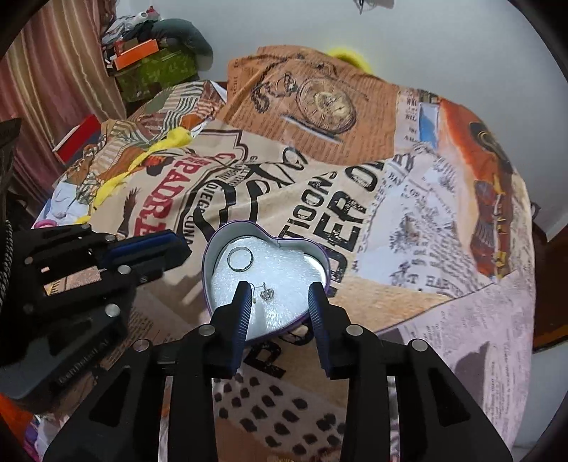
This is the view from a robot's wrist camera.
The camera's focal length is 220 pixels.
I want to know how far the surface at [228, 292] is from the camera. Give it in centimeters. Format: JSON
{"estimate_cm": 16.5}
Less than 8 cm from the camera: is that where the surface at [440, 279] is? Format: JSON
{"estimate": false}
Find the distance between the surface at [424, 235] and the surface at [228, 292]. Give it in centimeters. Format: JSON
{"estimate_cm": 19.2}
